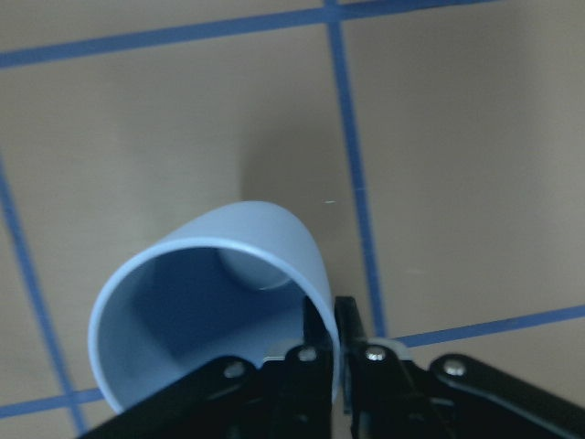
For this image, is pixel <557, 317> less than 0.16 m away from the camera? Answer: no
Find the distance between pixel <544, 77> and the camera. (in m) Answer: 0.300
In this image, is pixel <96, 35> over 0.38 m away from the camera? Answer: no
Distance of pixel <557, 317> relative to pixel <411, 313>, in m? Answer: 0.119
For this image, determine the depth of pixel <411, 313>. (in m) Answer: 0.322
